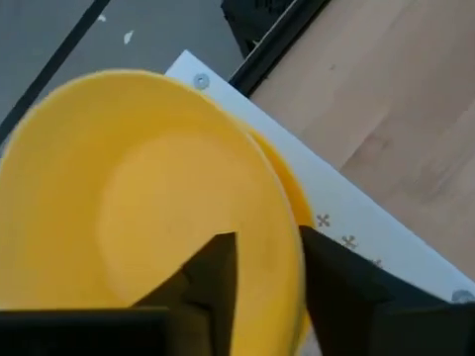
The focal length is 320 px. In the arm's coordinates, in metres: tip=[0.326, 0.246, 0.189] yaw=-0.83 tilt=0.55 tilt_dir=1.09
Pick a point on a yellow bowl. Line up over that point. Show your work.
Yellow bowl: at (128, 193)
Where the gripper would land: (288, 235)
Offset right in the picture ≈ -0.067 m
Offset up in the picture ≈ 0.020 m
Picture right, in the arm's axes = (cos(yaw), sin(yaw)) = (cos(-0.83), sin(-0.83)) = (0.675, -0.738)
Picture up, in the arm's axes = (-sin(yaw), cos(yaw)) = (0.738, 0.675)
Move = offset right · picture right + offset up · picture up = -0.067 · (0.675, -0.738) + 0.020 · (0.738, 0.675) = (-0.030, 0.063) m
New position = tip + move = (0.326, 0.246) + (-0.030, 0.063) = (0.296, 0.309) m
Length of the move = √((-0.030)² + 0.063²) = 0.070 m
Already lined up (within 0.02 m)? 0.070 ≥ 0.02, so no
